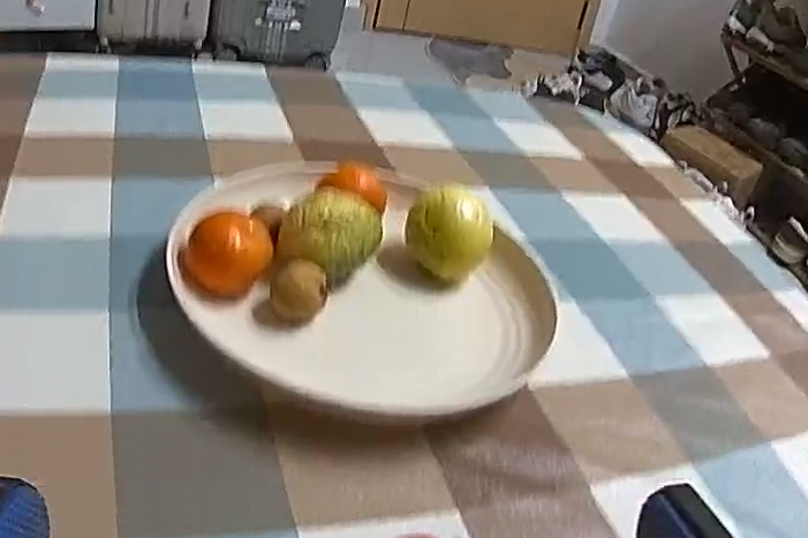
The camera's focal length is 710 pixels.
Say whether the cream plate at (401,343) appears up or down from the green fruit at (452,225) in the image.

down

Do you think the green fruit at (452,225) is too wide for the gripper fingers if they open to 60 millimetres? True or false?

False

